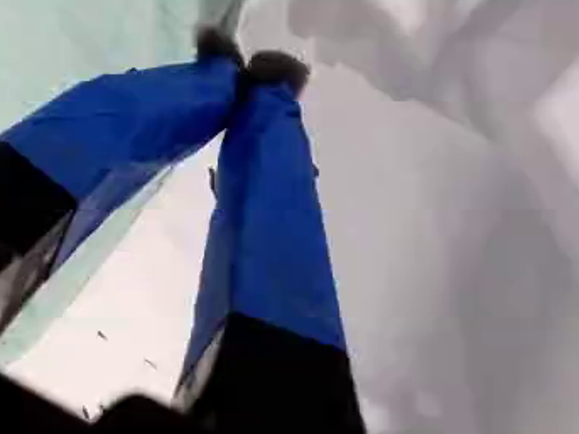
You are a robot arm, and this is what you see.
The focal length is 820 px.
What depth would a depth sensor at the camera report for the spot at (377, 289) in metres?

0.181 m

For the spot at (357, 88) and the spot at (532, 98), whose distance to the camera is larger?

the spot at (357, 88)

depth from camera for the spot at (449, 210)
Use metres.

0.162 m

